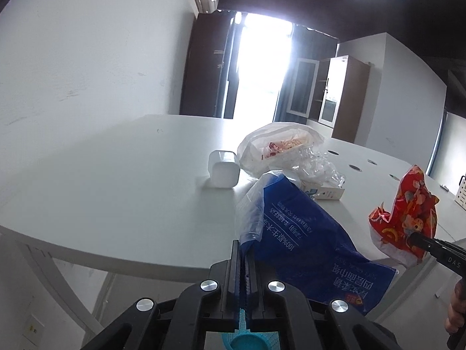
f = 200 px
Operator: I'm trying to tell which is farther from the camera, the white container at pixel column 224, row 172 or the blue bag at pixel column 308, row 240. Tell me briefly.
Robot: The white container is further.
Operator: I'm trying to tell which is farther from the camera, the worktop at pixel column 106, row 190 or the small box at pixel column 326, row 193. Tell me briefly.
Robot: The small box is further.
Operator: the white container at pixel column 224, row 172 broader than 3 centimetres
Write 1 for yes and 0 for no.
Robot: 1
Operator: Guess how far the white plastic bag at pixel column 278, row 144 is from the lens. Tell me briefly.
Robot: I'd say 43.5 centimetres.
